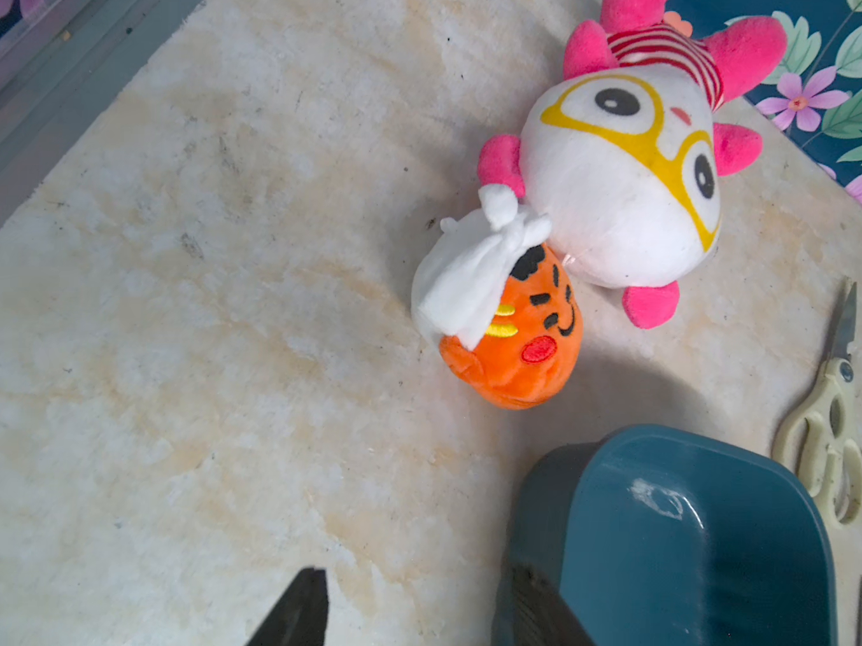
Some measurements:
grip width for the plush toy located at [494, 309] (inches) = 3.7
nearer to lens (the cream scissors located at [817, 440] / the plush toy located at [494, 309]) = plush toy
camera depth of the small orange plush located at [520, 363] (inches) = 7.7
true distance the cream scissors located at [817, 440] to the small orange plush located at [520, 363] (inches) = 11.0
